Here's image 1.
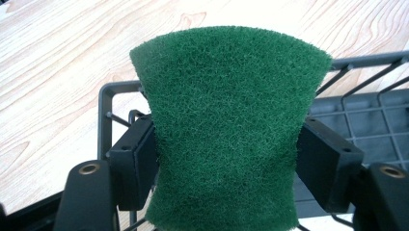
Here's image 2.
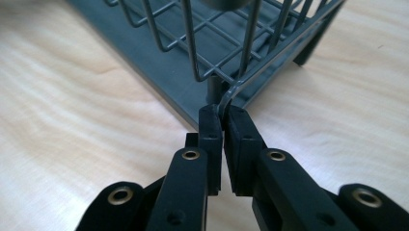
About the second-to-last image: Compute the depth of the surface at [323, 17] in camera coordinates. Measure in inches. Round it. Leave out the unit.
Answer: 9
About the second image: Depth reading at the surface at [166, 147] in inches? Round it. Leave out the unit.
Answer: 5
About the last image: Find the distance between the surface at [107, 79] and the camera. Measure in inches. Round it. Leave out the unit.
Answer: 6
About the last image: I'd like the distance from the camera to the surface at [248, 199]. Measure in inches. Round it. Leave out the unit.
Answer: 5
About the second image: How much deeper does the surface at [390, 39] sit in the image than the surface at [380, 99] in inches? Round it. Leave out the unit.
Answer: 1
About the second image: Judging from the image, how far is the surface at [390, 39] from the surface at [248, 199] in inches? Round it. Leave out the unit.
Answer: 7
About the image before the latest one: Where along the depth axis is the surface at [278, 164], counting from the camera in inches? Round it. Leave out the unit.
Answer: 3
